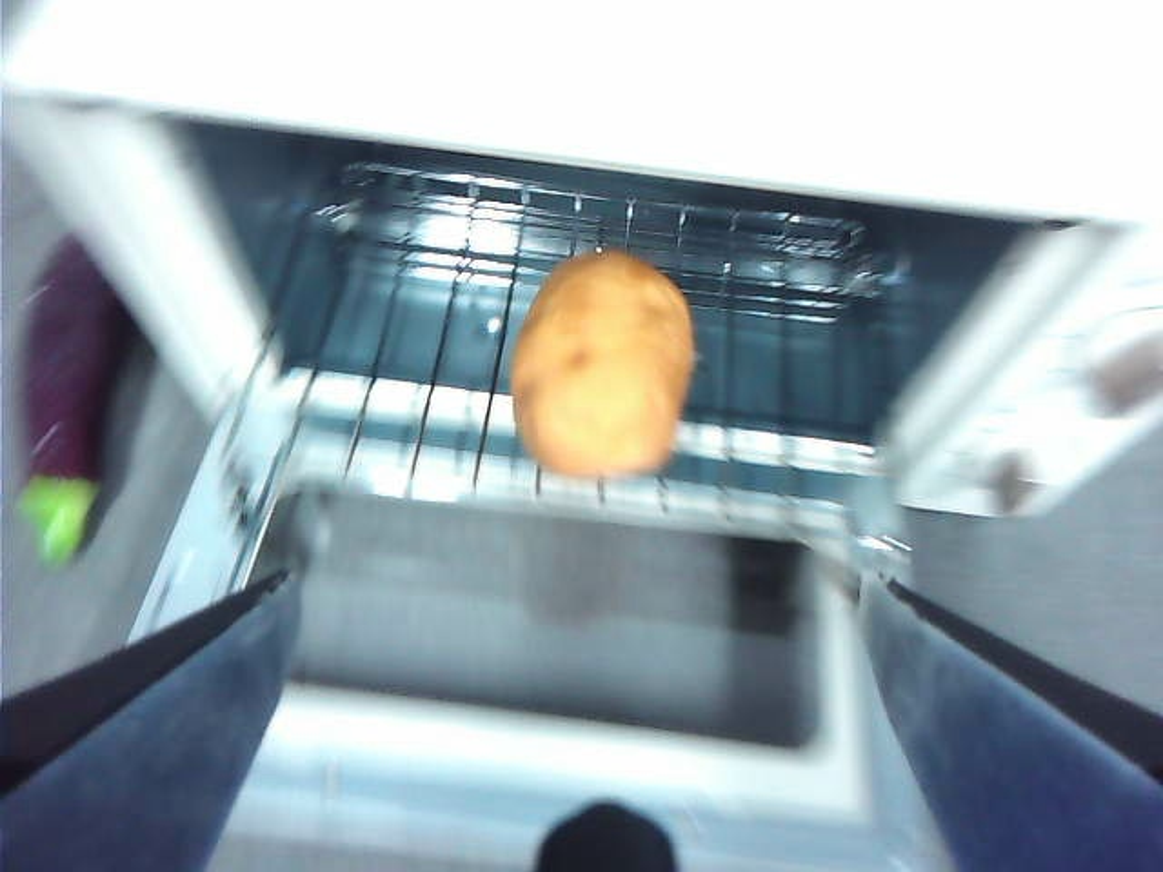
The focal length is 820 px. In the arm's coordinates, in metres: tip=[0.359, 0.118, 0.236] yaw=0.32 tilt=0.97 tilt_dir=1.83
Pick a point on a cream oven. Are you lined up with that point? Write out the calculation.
Cream oven: pixel (546, 75)
Where the gripper would land if it went straight down: (539, 819)
Error right in the picture ≈ -0.014 m
Error up in the picture ≈ 0.149 m
Picture right, in the arm's axes = (cos(yaw), sin(yaw)) = (cos(0.32), sin(0.32)) = (0.949, 0.315)
Picture up, in the arm's axes = (-sin(yaw), cos(yaw)) = (-0.315, 0.949)
Move = error right × picture right + error up × picture up = -0.014 × (0.949, 0.315) + 0.149 × (-0.315, 0.949) = (-0.060, 0.137) m
Target = tip + move = (0.359, 0.118) + (-0.060, 0.137) = (0.299, 0.255) m
Length of the move = √((-0.060)² + 0.137²) = 0.150 m
Lined up (within 0.02 m)? 0.150 ≥ 0.02, so no
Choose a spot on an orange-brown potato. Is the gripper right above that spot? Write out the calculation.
Orange-brown potato: pixel (600, 362)
Where the gripper would land if it went straight down: (539, 819)
Error right in the picture ≈ 0.008 m
Error up in the picture ≈ 0.110 m
Picture right, in the arm's axes = (cos(yaw), sin(yaw)) = (cos(0.32), sin(0.32)) = (0.949, 0.315)
Picture up, in the arm's axes = (-sin(yaw), cos(yaw)) = (-0.315, 0.949)
Move = error right × picture right + error up × picture up = 0.008 × (0.949, 0.315) + 0.110 × (-0.315, 0.949) = (-0.027, 0.107) m
Target = tip + move = (0.359, 0.118) + (-0.027, 0.107) = (0.332, 0.225) m
Length of the move = √((-0.027)² + 0.107²) = 0.110 m
Lined up (within 0.02 m)? 0.110 ≥ 0.02, so no
